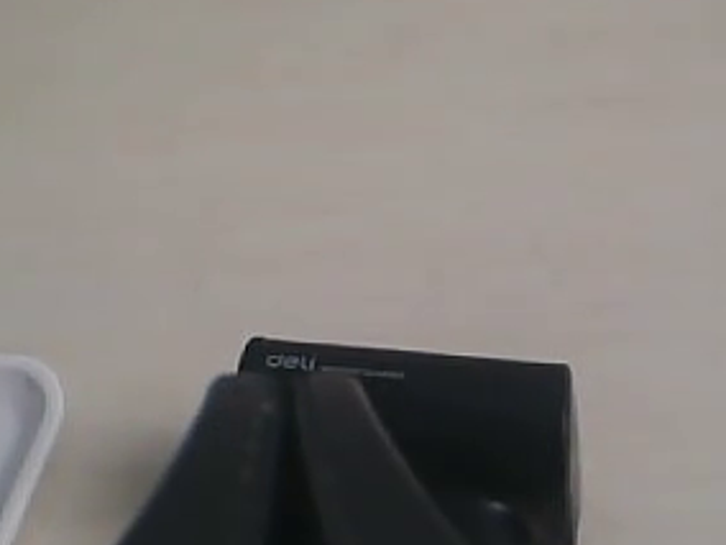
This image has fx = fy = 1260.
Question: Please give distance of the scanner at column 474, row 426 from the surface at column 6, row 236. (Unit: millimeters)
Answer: 266

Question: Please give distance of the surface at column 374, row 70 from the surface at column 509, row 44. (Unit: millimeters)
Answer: 62

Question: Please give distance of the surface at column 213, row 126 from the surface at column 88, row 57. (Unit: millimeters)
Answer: 102

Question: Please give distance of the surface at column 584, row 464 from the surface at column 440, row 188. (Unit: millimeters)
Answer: 141

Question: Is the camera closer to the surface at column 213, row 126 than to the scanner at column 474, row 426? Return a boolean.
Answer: False

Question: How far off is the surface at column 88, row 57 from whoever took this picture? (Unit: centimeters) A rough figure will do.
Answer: 62

